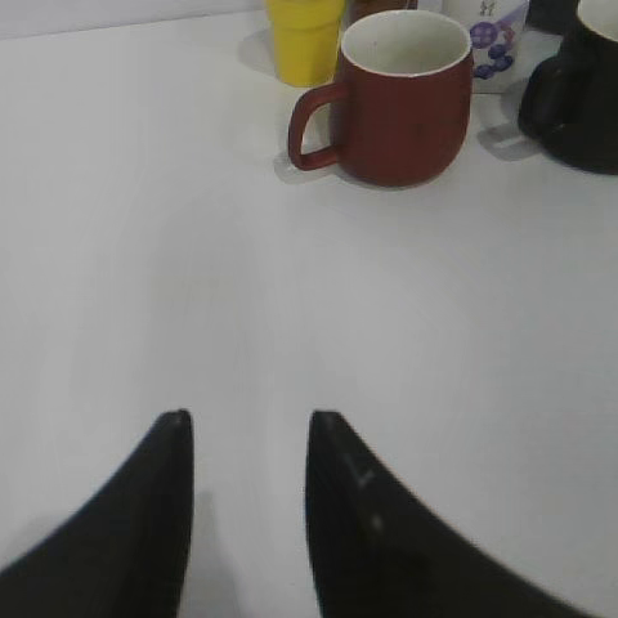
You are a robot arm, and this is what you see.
[request] Which of the black mug or the small yellow paper cup near 307,36 is nearest the gripper's fingertips?
[reply] black mug
[request] What is the two-direction offset between the gripper axis and the squat dark red ceramic cup near 399,97 in inches?
[reply] 3.6 to the right and 1.9 up
[request] how far till the fingertips are even with the squat dark red ceramic cup near 399,97
Give it in inches. Just the number.
[reply] 11.1
